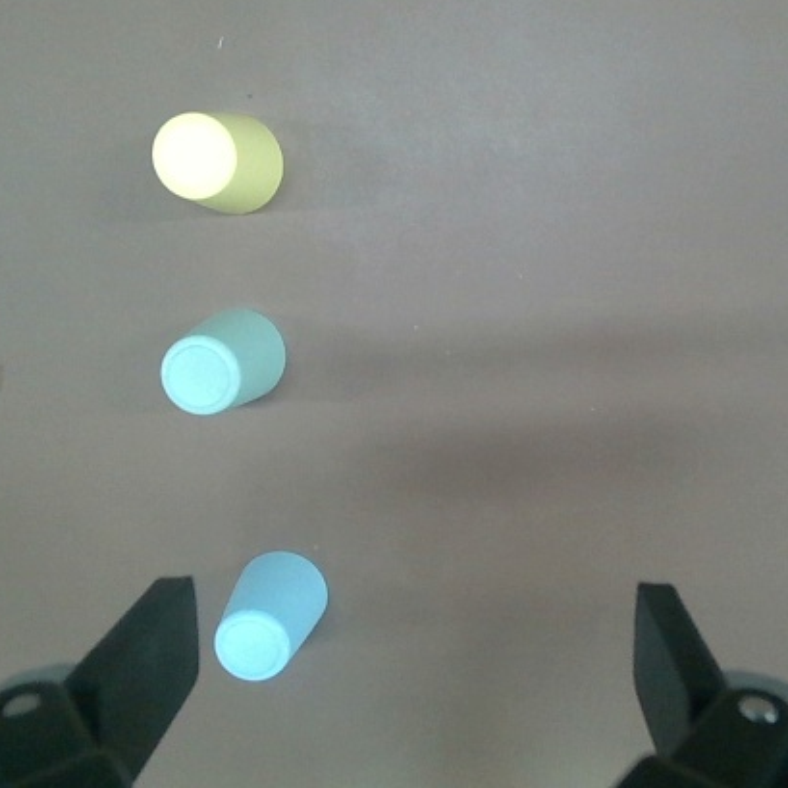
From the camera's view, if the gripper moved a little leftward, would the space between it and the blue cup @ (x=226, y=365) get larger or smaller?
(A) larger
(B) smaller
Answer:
(B)
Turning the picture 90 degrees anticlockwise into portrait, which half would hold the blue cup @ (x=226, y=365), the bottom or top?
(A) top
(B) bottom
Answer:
(B)
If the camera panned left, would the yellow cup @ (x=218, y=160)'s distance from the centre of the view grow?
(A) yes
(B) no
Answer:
(B)
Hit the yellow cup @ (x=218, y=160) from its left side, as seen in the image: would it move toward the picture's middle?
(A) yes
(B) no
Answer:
(A)
